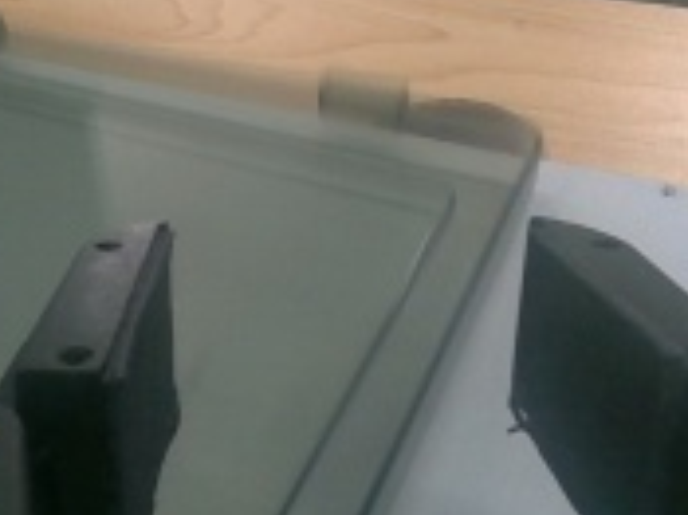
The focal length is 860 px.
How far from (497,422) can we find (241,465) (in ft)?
0.150

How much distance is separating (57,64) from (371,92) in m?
0.090

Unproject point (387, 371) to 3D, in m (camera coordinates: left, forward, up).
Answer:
(-0.007, 0.156, -0.021)

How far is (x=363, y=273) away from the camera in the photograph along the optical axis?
0.572ft

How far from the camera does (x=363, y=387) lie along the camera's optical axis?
0.154 metres

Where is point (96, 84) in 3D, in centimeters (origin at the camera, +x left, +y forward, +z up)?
(6.7, 22.6, 4.7)

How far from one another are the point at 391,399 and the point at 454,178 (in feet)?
0.196

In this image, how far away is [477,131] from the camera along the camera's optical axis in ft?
0.768

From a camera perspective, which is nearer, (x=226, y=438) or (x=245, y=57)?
(x=226, y=438)

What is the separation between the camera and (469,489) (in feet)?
0.474

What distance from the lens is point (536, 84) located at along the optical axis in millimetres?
246

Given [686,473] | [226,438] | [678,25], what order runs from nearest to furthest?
1. [686,473]
2. [226,438]
3. [678,25]

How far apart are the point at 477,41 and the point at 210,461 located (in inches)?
6.65

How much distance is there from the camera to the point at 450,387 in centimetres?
15.8

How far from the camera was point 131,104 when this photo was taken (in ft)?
0.718

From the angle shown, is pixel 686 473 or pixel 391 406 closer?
pixel 686 473

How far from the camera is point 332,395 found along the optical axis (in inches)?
6.00
